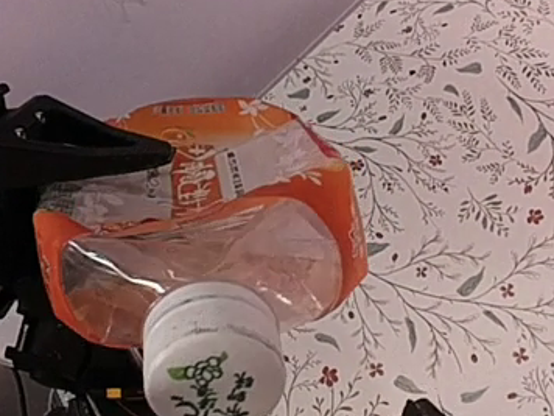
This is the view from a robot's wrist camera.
Which of the spot at x=170, y=134 and the spot at x=133, y=268 is at the front, depth-wise? -> spot at x=133, y=268
Depth reading at the bottle at x=201, y=218 in centimetres? Number only. -> 15.6
dist the bottle at x=201, y=218 to the spot at x=157, y=3 in centimetres? Number only. -> 53.8
I'd like the distance from the camera to the spot at x=210, y=248. Use centimetres. Number only. -> 14.7
